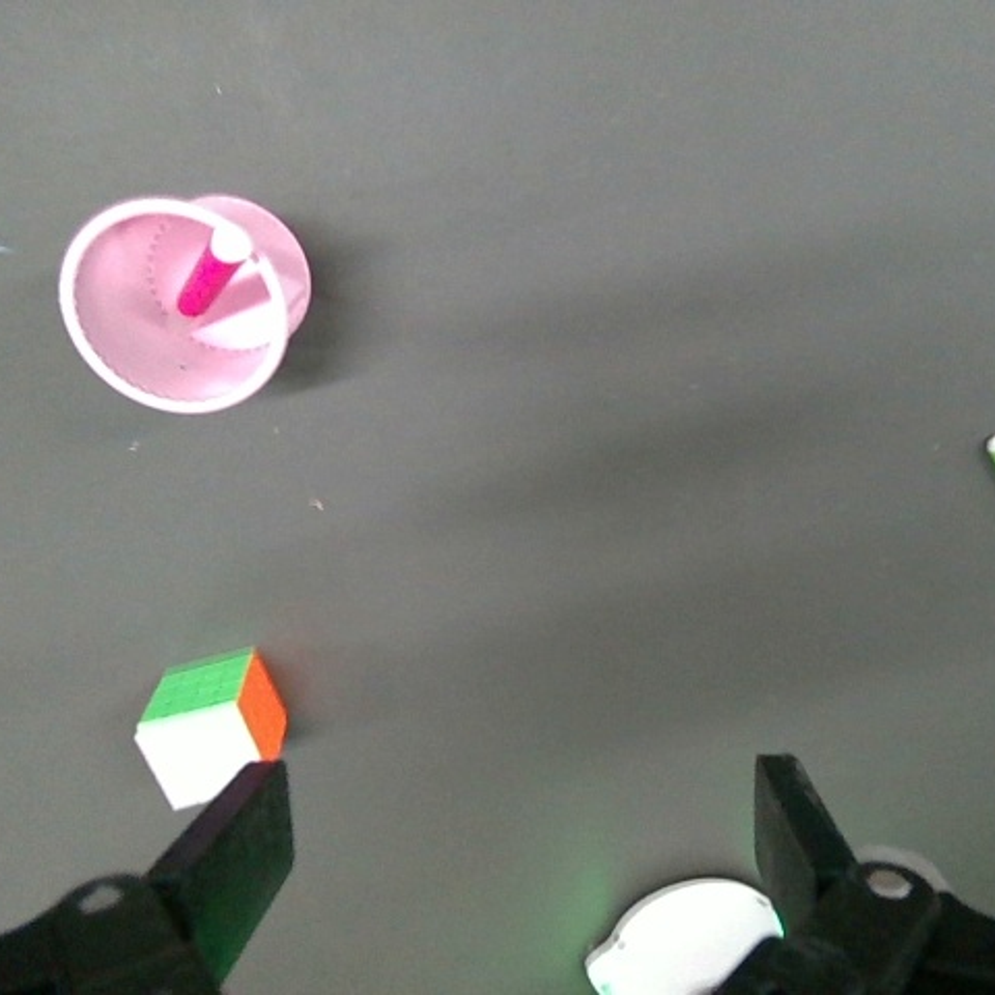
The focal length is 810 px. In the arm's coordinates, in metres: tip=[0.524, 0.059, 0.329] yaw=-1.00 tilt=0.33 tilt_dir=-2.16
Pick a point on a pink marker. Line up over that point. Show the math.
Pink marker: at (226, 249)
Where the gripper would land: (480, 400)
Error right in the picture ≈ -0.100 m
Error up in the picture ≈ 0.096 m
Picture right, in the arm's axes = (cos(yaw), sin(yaw)) = (cos(-1.00), sin(-1.00)) = (0.540, -0.841)
Picture up, in the arm's axes = (-sin(yaw), cos(yaw)) = (0.841, 0.540)
Move = error right × picture right + error up × picture up = -0.100 × (0.540, -0.841) + 0.096 × (0.841, 0.540) = (0.027, 0.136) m
New position = tip + move = (0.524, 0.059) + (0.027, 0.136) = (0.551, 0.195) m
Distance to move = √(0.027² + 0.136²) = 0.139 m
Lined up already (within 0.02 m)? 0.139 ≥ 0.02, so no
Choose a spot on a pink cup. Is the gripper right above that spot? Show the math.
Pink cup: at (129, 260)
Where the gripper would land: (480, 400)
Error right in the picture ≈ -0.157 m
Error up in the picture ≈ 0.090 m
Picture right, in the arm's axes = (cos(yaw), sin(yaw)) = (cos(-1.00), sin(-1.00)) = (0.540, -0.841)
Picture up, in the arm's axes = (-sin(yaw), cos(yaw)) = (0.841, 0.540)
Move = error right × picture right + error up × picture up = -0.157 × (0.540, -0.841) + 0.090 × (0.841, 0.540) = (-0.009, 0.181) m
New position = tip + move = (0.524, 0.059) + (-0.009, 0.181) = (0.515, 0.240) m
Distance to move = √((-0.009)² + 0.181²) = 0.181 m
Lined up (within 0.02 m)? 0.181 ≥ 0.02, so no
